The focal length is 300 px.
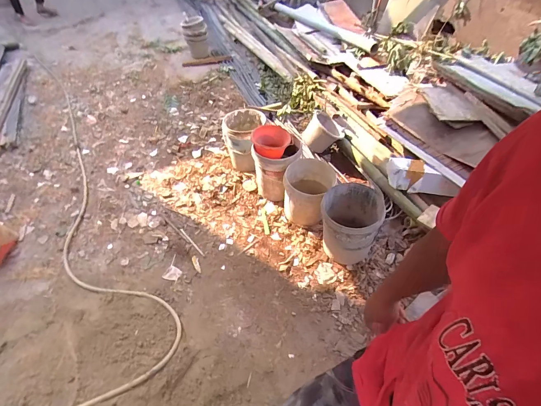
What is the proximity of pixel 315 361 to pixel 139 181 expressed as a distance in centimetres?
164.6

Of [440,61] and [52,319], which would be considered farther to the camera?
[440,61]

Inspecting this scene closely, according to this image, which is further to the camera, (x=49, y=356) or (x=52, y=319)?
(x=52, y=319)

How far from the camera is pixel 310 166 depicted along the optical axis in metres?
1.80

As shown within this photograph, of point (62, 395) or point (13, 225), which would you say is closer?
point (62, 395)

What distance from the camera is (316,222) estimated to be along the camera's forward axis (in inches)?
71.21

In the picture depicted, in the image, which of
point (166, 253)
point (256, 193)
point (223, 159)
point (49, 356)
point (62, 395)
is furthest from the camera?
point (223, 159)

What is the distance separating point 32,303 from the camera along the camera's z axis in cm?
157.4

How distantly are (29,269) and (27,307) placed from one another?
241mm

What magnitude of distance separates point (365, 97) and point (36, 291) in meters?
2.70

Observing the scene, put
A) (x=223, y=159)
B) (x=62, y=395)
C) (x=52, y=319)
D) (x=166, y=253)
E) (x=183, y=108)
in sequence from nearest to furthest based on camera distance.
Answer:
(x=62, y=395) < (x=52, y=319) < (x=166, y=253) < (x=223, y=159) < (x=183, y=108)

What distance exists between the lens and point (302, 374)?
133.4 cm

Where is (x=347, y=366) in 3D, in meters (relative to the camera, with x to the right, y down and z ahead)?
(0.153, 0.325, 0.601)

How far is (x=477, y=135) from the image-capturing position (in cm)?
188.3

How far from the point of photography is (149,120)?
2.63 m

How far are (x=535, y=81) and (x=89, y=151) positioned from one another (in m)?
3.20

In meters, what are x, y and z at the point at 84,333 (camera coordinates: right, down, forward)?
(-0.820, 0.575, 1.330)

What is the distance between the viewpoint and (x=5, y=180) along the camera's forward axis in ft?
7.03

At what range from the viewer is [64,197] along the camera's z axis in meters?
2.05

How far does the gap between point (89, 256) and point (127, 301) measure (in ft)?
1.48

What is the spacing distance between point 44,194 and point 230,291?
4.970ft

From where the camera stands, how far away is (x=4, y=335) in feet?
4.75

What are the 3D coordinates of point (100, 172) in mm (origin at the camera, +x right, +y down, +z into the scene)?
(-1259, -224, 2236)
